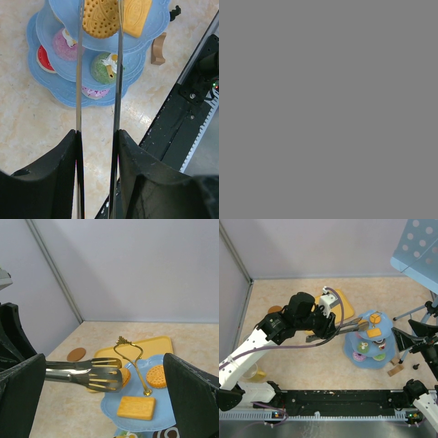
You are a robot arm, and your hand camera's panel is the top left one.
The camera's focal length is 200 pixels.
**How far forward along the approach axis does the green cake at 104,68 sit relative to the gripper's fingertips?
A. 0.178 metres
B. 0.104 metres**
A

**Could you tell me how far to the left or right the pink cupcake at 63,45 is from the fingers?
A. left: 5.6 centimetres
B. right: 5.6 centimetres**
A

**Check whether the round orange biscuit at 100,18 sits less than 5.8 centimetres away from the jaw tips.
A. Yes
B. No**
B

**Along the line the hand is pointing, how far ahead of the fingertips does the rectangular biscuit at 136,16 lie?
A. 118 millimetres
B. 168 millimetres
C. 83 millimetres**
B

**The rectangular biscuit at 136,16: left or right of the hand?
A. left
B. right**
B

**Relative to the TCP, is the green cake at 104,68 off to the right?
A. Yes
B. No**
A

